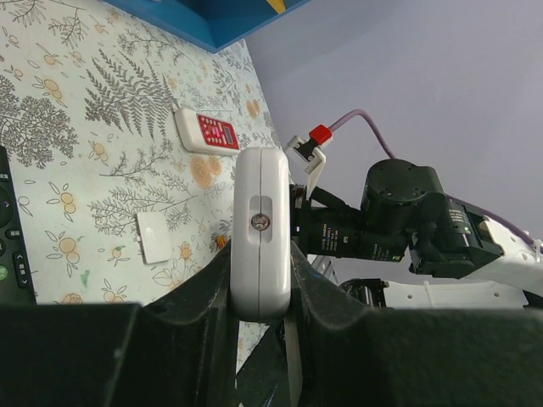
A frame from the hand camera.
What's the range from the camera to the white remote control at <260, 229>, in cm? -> 10.1 cm
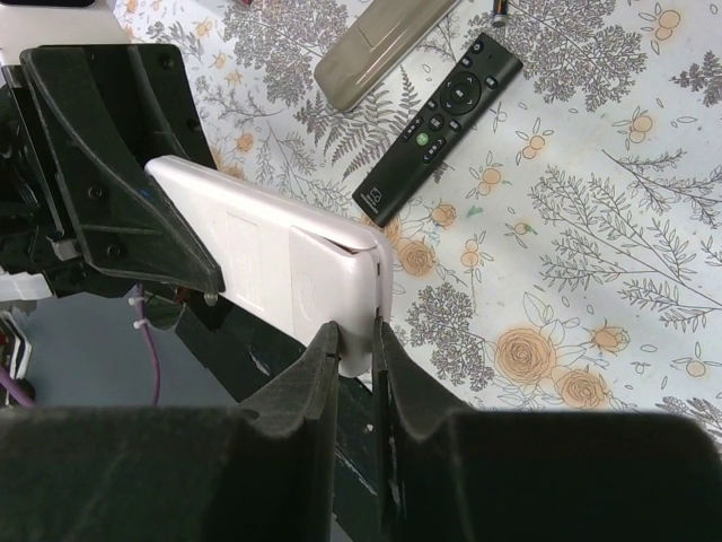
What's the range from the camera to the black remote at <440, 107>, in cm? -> 31.8 cm
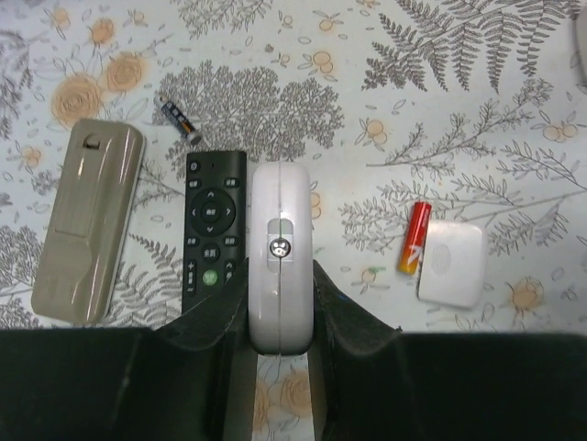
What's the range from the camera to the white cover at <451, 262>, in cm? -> 21.2 cm
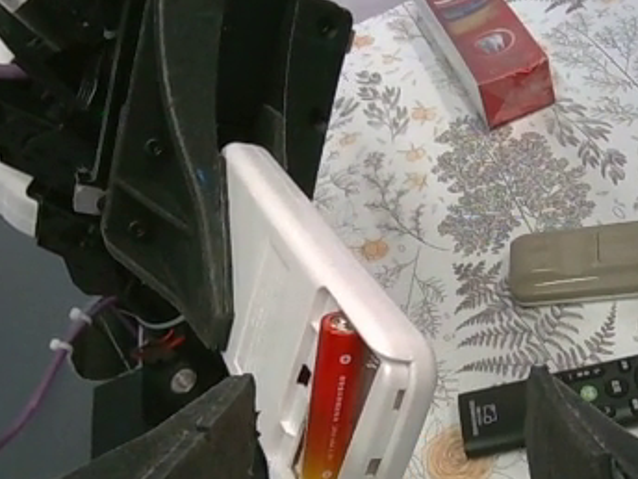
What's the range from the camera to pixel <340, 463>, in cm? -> 15.6 cm
